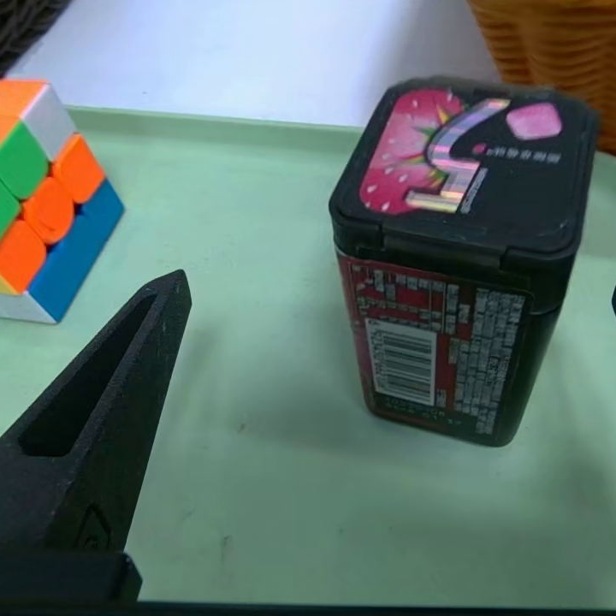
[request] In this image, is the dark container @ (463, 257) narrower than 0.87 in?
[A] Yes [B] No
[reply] B
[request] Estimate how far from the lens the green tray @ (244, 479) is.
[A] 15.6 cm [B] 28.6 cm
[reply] A
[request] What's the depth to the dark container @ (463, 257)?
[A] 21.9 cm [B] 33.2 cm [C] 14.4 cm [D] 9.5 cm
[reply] D
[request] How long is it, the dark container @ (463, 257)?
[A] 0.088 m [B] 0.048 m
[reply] A
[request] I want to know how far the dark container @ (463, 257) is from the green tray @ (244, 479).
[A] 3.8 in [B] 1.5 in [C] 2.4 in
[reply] A
